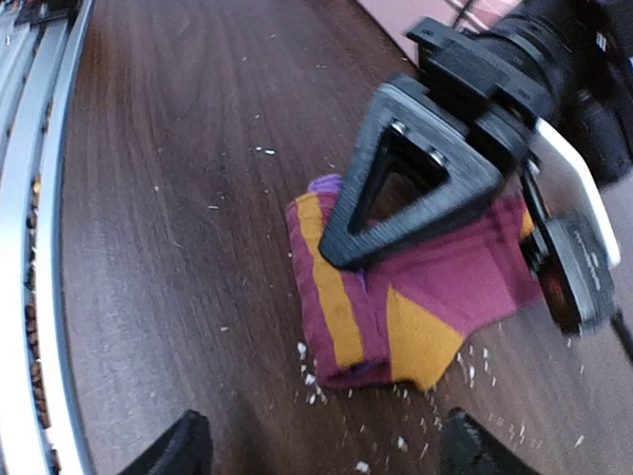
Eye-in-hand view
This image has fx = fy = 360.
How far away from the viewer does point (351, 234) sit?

15.1 centimeters

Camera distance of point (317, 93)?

24.9 centimeters

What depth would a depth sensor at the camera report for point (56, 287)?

13.9 centimeters

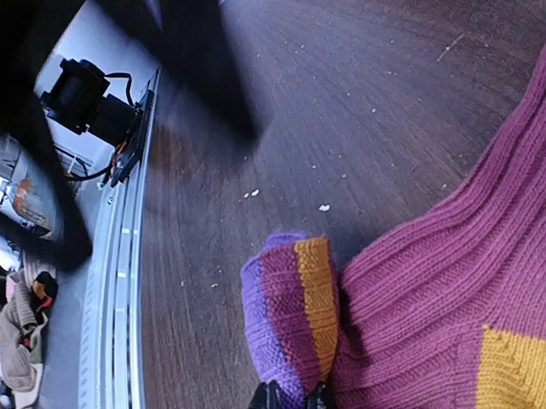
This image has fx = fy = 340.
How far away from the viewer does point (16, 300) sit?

47.7 centimeters

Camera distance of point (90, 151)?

68.0 centimeters

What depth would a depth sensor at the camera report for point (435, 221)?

9.1 centimeters

